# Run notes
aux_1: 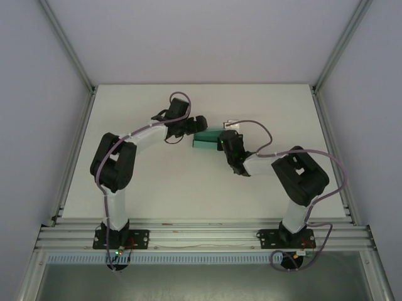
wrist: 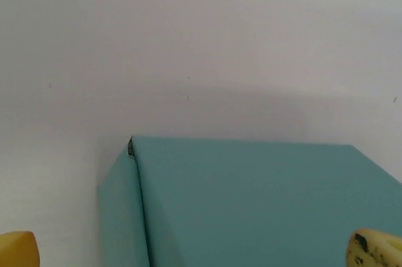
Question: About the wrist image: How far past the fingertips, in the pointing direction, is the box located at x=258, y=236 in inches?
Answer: 0.6

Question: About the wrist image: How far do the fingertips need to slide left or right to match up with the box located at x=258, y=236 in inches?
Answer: 0.8 right

